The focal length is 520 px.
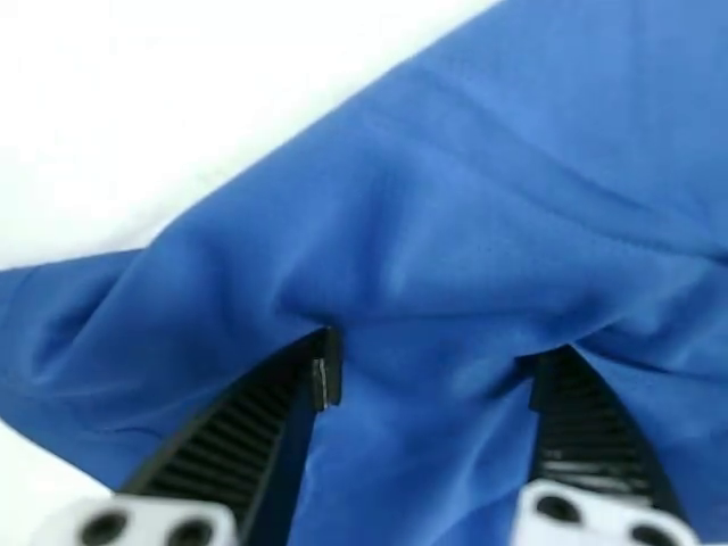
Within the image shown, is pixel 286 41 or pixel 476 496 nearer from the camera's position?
pixel 286 41

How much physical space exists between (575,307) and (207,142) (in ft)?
0.27

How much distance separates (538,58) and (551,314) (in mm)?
53

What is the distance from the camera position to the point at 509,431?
0.12 metres

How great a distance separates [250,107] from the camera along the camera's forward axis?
0.317 ft

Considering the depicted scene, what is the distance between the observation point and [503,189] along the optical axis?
0.10m

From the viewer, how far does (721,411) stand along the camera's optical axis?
118 millimetres

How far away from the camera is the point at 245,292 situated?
0.11 meters

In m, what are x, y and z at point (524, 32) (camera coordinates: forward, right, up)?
(0.087, 0.029, 0.039)

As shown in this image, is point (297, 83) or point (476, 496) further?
point (476, 496)

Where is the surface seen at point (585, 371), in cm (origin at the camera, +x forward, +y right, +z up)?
(10.6, 4.8, -2.1)

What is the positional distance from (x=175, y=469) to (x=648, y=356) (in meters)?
0.10

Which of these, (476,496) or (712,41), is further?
(476,496)

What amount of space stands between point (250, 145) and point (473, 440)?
8.6 centimetres

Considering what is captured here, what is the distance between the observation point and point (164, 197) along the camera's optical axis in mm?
105

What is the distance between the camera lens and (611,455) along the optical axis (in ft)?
0.28

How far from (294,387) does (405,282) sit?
31 mm

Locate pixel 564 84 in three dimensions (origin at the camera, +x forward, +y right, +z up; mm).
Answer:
(91, 37, 32)

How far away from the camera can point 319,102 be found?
9.7cm

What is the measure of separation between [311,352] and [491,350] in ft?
0.14

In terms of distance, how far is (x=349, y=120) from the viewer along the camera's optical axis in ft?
0.31
